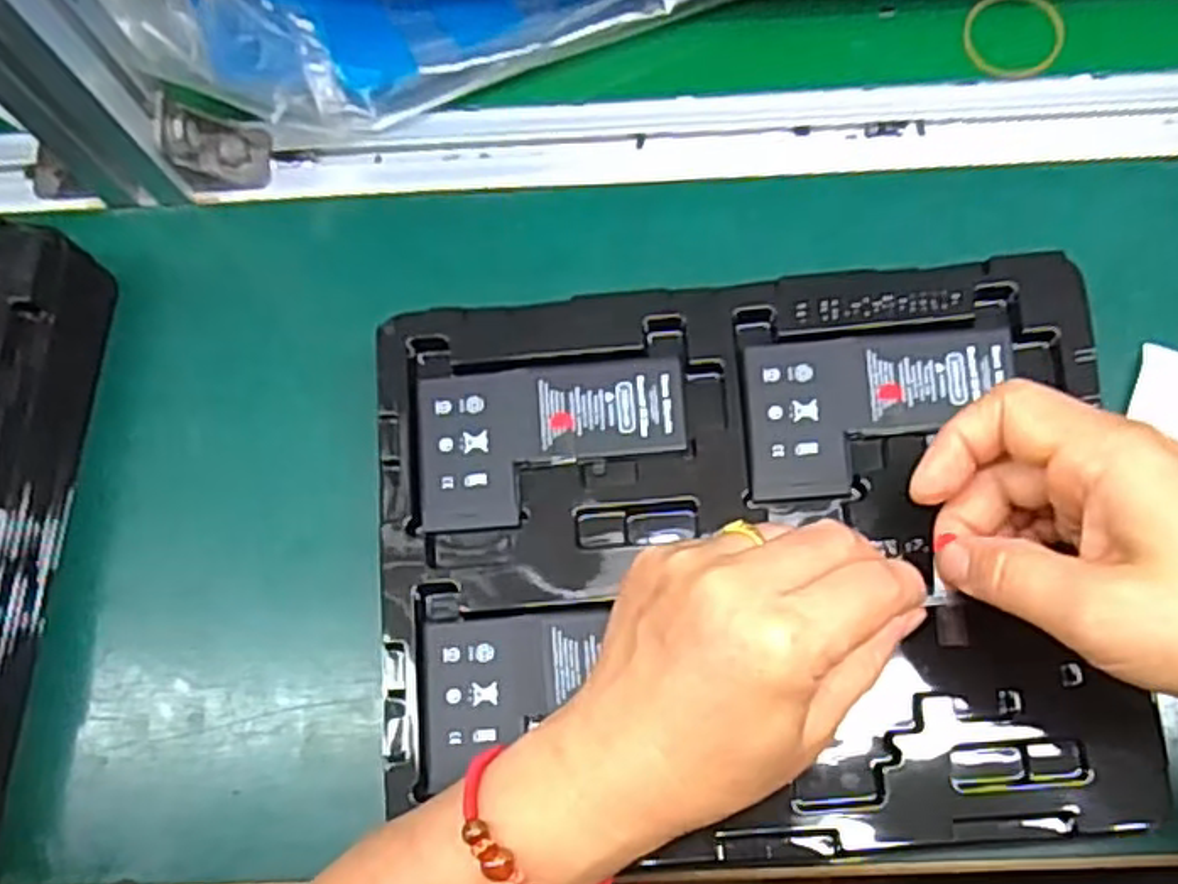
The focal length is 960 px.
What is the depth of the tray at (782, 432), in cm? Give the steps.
Opposite edges: (381, 721), (1163, 725)
Actual size ≈ 29.2 cm
Apparent size = √((1163 − 381)² + (725 − 721)²) = 782 px
Distance = focal length × actual size ÷ apparent size = 960 × 29.2 ÷ 782 = 35.8 cm
